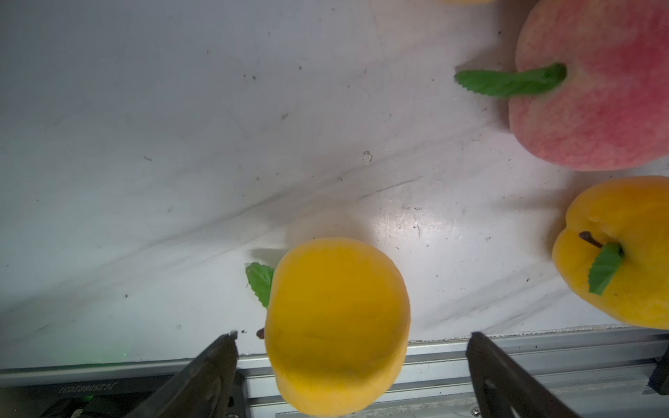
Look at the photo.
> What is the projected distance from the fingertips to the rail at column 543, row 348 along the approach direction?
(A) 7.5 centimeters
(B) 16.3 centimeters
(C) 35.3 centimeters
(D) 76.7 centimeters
(A)
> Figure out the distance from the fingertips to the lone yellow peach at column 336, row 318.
1.1 centimeters
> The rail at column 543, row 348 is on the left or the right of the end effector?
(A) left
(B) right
(B)
